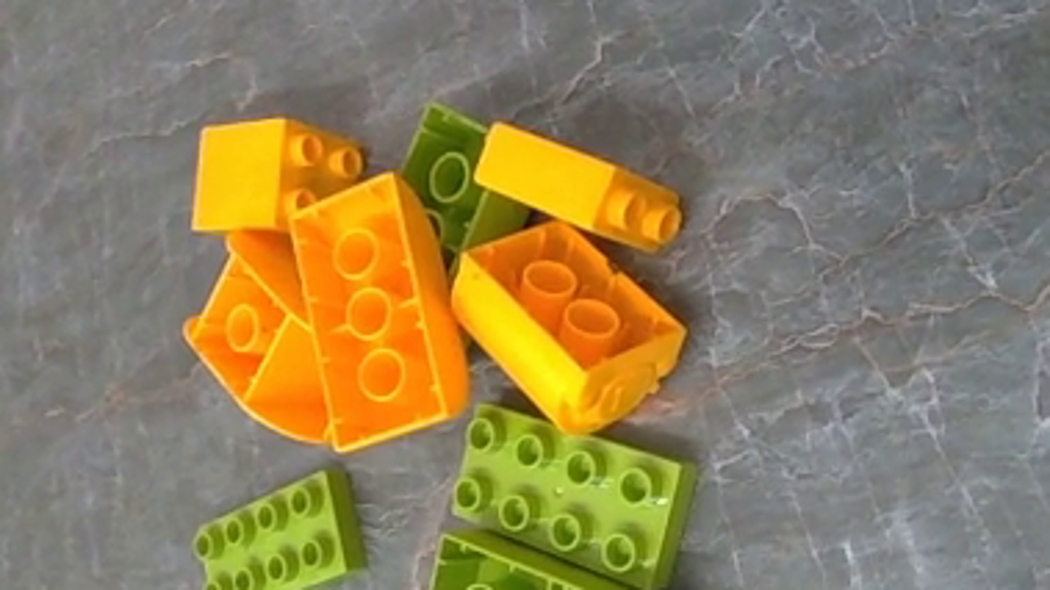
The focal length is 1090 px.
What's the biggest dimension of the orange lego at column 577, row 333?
2.1 inches

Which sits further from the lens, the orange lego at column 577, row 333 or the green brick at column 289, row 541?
the green brick

